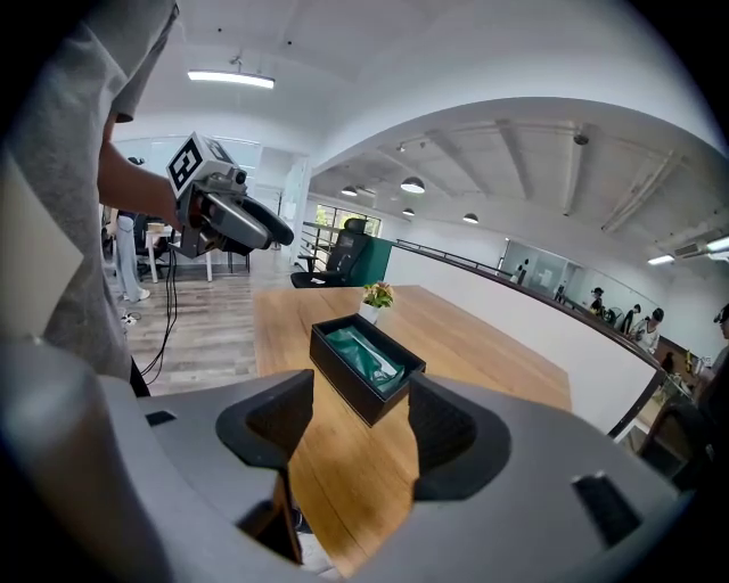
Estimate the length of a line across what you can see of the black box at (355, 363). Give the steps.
True span ≈ 15.2 cm
Opposite edges: (334, 385), (386, 333)
Span in the image = √((386 - 334)² + (385 - 333)²) = 74 px
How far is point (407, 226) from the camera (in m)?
6.250
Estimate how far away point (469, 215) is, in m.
4.952
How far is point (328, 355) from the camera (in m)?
0.309
